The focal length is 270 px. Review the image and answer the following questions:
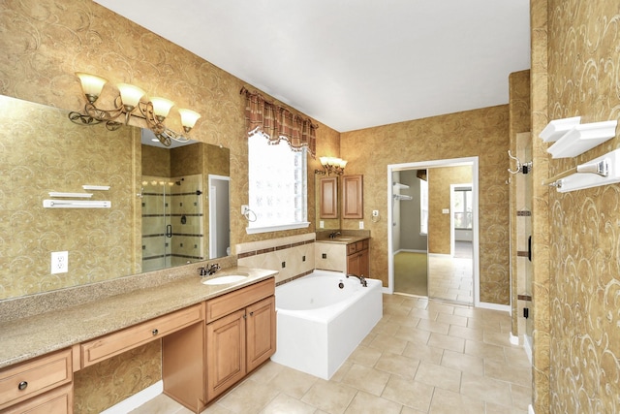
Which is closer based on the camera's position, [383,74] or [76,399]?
[76,399]

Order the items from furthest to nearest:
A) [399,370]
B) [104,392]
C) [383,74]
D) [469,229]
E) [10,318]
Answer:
[469,229] > [383,74] > [399,370] > [104,392] > [10,318]

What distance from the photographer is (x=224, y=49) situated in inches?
91.2

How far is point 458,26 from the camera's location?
207cm

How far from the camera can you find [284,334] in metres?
2.42

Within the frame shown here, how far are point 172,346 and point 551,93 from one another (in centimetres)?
297

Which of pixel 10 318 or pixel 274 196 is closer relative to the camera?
pixel 10 318

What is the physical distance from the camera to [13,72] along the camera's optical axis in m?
1.46

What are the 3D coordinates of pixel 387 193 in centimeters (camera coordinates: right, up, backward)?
(126, 22, -435)

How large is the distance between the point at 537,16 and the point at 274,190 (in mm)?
2742

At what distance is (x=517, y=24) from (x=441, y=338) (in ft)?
9.51

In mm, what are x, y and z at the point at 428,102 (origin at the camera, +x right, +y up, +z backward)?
(1542, 1359, -3510)

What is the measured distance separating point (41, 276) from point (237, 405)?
1.48 m

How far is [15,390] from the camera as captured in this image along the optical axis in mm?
1050

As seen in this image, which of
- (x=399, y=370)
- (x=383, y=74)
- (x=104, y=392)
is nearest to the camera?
(x=104, y=392)

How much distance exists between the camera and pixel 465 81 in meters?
2.97

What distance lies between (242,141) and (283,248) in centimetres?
138

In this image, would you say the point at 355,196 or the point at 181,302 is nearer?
the point at 181,302

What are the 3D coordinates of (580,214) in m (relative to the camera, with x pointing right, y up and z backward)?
(1.16, -0.03, -1.16)

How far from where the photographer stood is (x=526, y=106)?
271 cm

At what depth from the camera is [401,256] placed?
4613mm

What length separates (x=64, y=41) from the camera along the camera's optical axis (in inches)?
64.2

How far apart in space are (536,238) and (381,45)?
1864 mm
